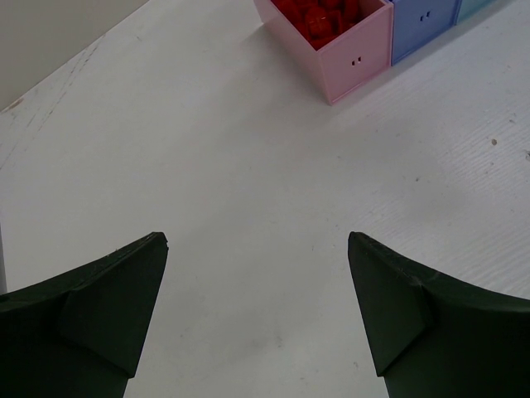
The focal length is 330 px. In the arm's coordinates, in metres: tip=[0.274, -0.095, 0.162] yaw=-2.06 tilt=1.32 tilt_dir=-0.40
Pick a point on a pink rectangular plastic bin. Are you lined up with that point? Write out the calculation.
Pink rectangular plastic bin: at (358, 55)
Where the gripper would land, going straight down: (317, 288)
Offset right in the picture: about 0.063 m
Offset up in the picture: about 0.201 m
Picture right, in the arm's axes = (cos(yaw), sin(yaw)) = (cos(-2.06), sin(-2.06)) = (-0.470, -0.883)
Picture up, in the arm's axes = (-sin(yaw), cos(yaw)) = (0.883, -0.470)
Move = offset right * picture right + offset up * picture up = 0.063 * (-0.470, -0.883) + 0.201 * (0.883, -0.470) = (0.148, -0.150) m
Target = tip + move = (0.274, -0.095) + (0.148, -0.150) = (0.422, -0.245) m
Length of the move = sqrt(0.148^2 + (-0.150)^2) = 0.211 m
Lined up (within 0.02 m)? 0.211 >= 0.02, so no
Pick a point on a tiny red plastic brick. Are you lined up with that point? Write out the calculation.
Tiny red plastic brick: at (319, 26)
Where the gripper would land, going straight down: (317, 288)
Offset right in the picture: about 0.032 m
Offset up in the picture: about 0.221 m
Picture right, in the arm's axes = (cos(yaw), sin(yaw)) = (cos(-2.06), sin(-2.06)) = (-0.470, -0.883)
Picture up, in the arm's axes = (-sin(yaw), cos(yaw)) = (0.883, -0.470)
Move = offset right * picture right + offset up * picture up = 0.032 * (-0.470, -0.883) + 0.221 * (0.883, -0.470) = (0.180, -0.132) m
Target = tip + move = (0.274, -0.095) + (0.180, -0.132) = (0.454, -0.227) m
Length of the move = sqrt(0.180^2 + (-0.132)^2) = 0.223 m
Lined up (within 0.02 m)? 0.223 >= 0.02, so no
